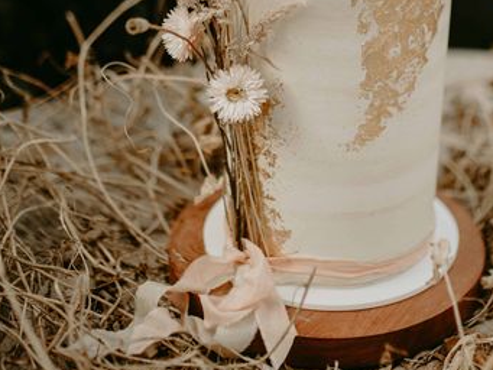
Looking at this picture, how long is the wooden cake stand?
Roughly 16.1 centimeters

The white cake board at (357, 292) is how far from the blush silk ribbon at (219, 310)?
Roughly 7.9 centimeters

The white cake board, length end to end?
Roughly 13.3 centimeters

